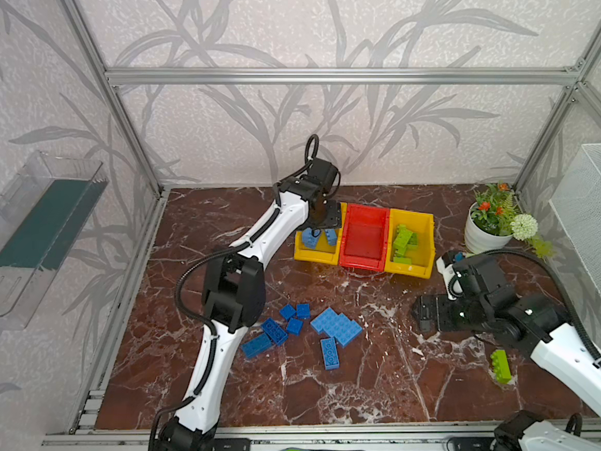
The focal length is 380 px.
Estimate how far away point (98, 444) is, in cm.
78.3
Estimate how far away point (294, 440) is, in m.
0.783
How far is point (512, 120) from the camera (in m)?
1.094
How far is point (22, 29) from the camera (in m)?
0.726
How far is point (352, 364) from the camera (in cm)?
87.8
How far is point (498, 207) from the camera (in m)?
0.969
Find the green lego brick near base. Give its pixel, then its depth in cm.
(500, 363), 84.6 cm
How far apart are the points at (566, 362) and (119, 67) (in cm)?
109.6
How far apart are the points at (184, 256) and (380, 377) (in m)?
0.610
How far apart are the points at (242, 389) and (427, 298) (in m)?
0.455
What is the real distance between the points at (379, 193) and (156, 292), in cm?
70.9
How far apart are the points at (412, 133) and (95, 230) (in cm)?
90.5
